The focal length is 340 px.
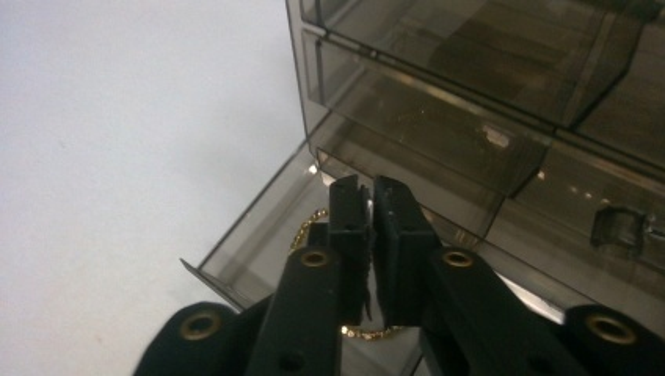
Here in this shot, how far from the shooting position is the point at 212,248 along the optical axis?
5.68 inches

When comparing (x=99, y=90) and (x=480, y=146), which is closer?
(x=480, y=146)

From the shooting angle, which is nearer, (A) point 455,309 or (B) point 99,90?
(A) point 455,309

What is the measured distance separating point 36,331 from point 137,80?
135 millimetres

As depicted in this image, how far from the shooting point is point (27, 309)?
5.30 inches

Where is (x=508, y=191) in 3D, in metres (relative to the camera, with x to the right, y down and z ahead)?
(0.055, 0.001, 0.105)

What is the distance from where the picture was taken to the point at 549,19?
0.215 ft

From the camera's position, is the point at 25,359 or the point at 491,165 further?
the point at 25,359

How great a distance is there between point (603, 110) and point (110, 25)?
269mm

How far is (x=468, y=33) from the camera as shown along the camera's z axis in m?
0.08

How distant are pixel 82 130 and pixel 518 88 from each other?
202 millimetres

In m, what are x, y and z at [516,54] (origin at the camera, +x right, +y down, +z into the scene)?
(0.040, -0.029, 0.074)

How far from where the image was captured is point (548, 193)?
0.10 m

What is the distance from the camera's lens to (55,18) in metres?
0.23

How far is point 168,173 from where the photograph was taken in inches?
6.46

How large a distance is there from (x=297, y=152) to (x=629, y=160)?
4.89 inches

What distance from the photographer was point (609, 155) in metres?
0.08

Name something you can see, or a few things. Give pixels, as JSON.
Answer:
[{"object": "chain", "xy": [309, 224]}]
